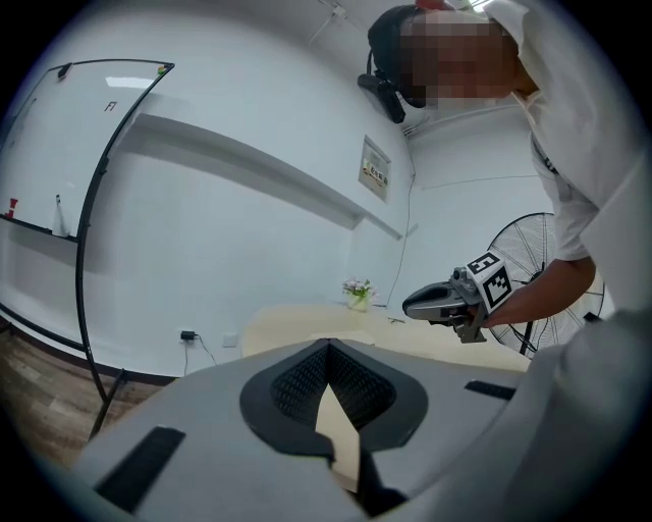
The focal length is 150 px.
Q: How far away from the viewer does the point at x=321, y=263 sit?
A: 118.7 centimeters
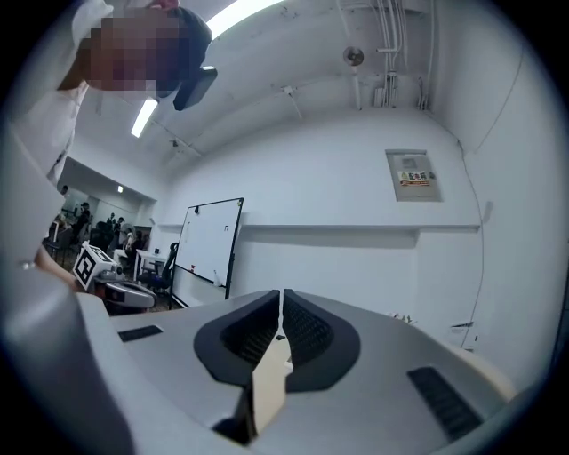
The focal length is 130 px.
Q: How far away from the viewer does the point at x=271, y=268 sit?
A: 133.3 centimeters
